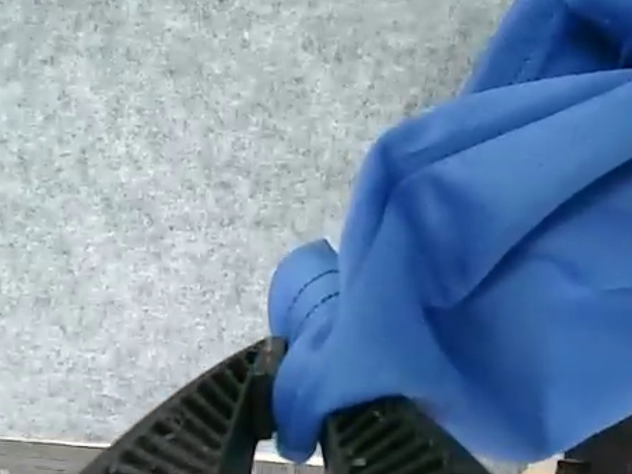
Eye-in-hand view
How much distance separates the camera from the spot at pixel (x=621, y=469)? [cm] Around 23.7 cm.
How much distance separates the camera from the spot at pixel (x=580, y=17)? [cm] Around 15.9 cm.
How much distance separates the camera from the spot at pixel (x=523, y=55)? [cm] Around 16.7 cm.
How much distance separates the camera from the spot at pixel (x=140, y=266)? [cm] Around 23.4 cm.
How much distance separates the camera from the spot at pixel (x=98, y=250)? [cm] Around 23.5 cm.
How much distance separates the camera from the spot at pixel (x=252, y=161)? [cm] Around 21.2 cm.
